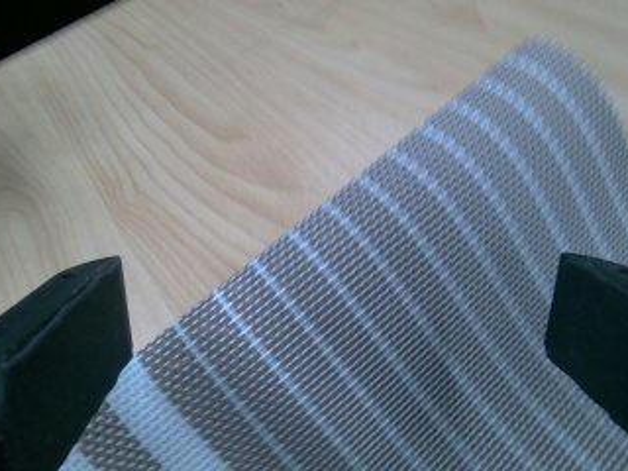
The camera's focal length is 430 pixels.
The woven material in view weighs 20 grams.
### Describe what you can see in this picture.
A striped woven mat lies on a light wood-grain surface, with part of it raised at the upper right and two dark gripper fingers at the sides.

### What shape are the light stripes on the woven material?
They are long, narrow bands running roughly parallel to each other.

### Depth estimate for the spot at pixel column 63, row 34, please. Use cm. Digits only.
34.2

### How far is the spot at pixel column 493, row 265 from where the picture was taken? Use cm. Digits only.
13.4

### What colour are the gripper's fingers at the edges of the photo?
Very dark, almost black

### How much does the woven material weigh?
The woven material weighs 20 grams.

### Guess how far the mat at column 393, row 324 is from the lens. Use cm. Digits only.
12.4

